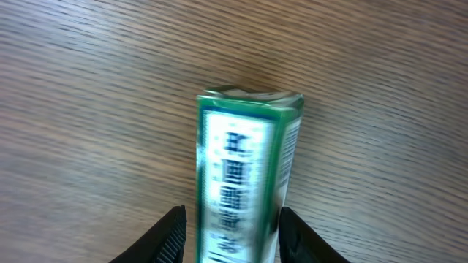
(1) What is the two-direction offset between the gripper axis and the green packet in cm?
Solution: 0.6 centimetres right, 4.3 centimetres up
